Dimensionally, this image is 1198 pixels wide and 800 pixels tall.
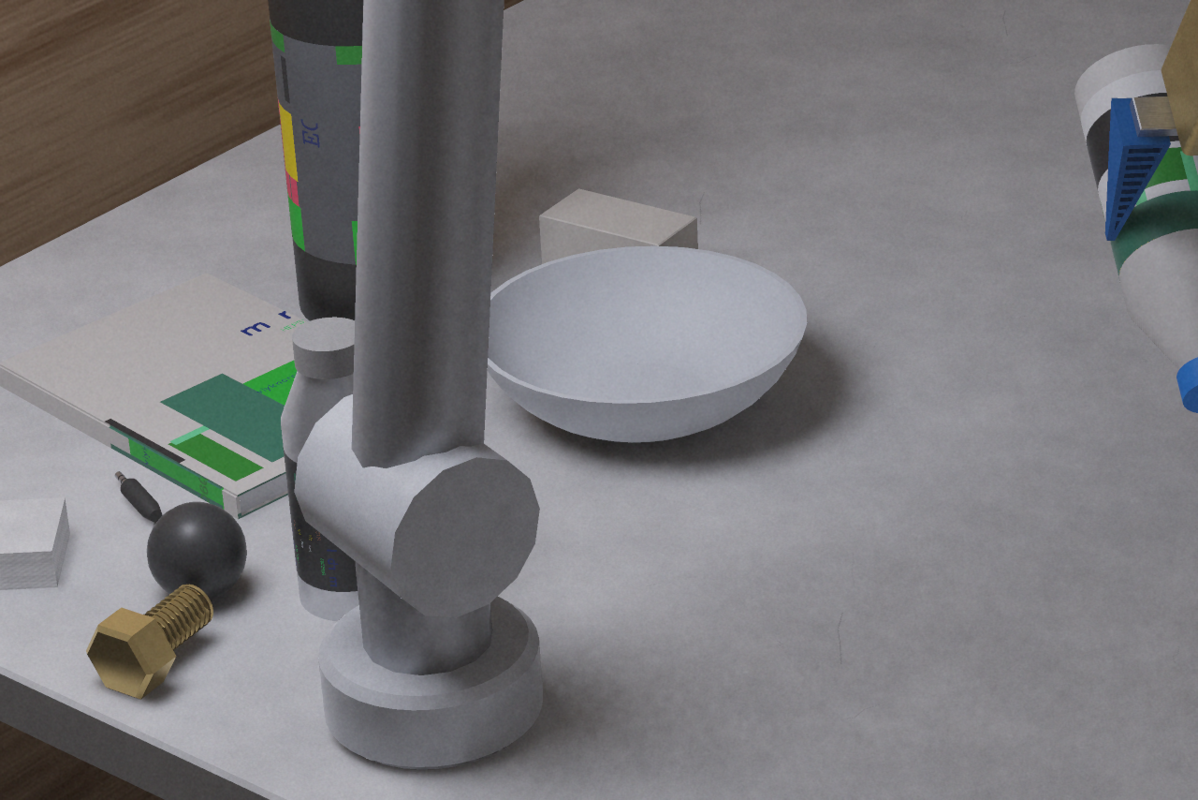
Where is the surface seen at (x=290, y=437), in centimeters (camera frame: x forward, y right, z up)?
(137.0, -12.8, -1.6)

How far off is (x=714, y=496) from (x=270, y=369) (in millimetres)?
238

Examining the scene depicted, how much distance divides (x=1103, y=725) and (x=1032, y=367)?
0.974ft

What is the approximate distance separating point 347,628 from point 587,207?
388mm

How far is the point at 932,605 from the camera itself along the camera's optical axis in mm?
1393

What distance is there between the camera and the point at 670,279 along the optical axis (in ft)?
5.255

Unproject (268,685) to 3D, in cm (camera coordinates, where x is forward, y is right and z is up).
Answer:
(136.5, -13.7, -11.8)

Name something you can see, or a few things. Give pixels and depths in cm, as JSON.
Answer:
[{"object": "plug", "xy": [139, 497], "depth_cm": 148.6}, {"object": "book", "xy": [177, 388], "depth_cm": 156.7}]

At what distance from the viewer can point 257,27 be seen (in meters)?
2.016

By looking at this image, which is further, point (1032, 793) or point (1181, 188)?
point (1181, 188)

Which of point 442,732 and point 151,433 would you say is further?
point 151,433

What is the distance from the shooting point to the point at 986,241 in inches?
66.52

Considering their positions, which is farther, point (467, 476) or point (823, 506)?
point (823, 506)

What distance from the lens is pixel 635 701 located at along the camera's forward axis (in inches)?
52.82

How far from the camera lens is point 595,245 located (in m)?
1.643

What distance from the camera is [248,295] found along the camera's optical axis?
1649 millimetres

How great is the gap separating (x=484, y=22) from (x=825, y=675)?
32.4 cm

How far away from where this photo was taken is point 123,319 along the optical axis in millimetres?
1632
